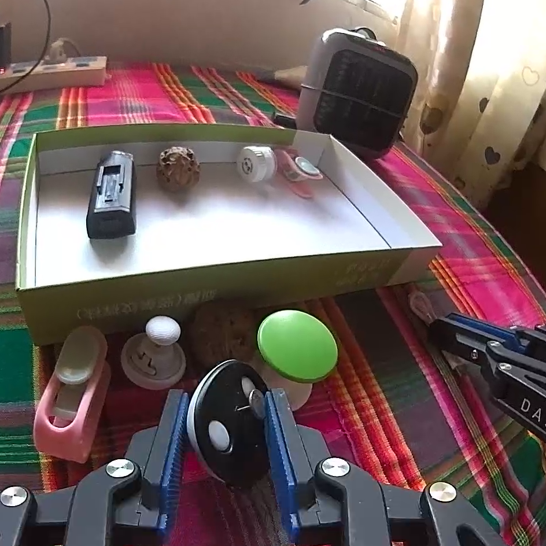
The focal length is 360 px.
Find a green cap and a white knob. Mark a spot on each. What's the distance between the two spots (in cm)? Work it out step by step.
Green cap: pixel (297, 345), depth ≈ 13.5 cm
White knob: pixel (162, 329), depth ≈ 12.5 cm
Difference in the image plane ≈ 5.1 cm
Depth difference = 13.5 - 12.5 = 1.0 cm
Straight-line distance = √(difference in the image plane² + depth difference²) = √(5.1² + 1.0²) = 5.2 cm
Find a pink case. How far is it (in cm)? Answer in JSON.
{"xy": [72, 441], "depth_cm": 10.4}
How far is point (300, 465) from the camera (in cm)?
7.8
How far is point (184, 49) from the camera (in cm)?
47.5
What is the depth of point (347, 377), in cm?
16.7
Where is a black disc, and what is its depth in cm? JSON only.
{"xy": [220, 399], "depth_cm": 10.8}
